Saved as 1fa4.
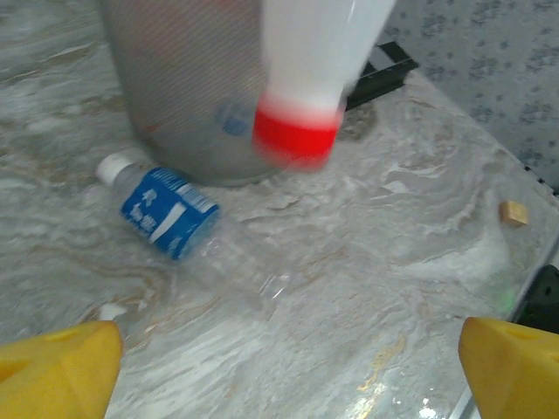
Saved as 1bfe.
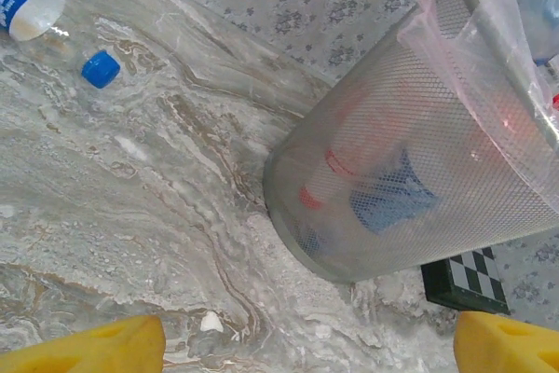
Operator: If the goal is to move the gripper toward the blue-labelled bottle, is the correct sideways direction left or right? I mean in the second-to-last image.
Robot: Left.
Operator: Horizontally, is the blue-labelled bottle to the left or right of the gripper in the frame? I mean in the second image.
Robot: Left.
